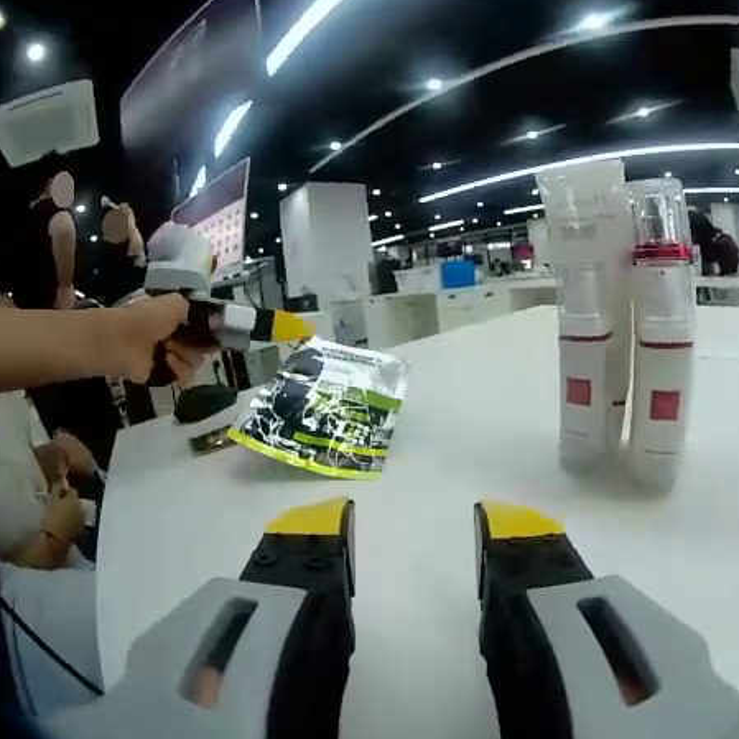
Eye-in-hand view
For a two-finger grasp, how wide is the green printed packet @ (x=323, y=407)?
Answer:
approx. 10.7 cm
What is the depth value of the green printed packet @ (x=323, y=407)?
Answer:
approx. 24.9 cm
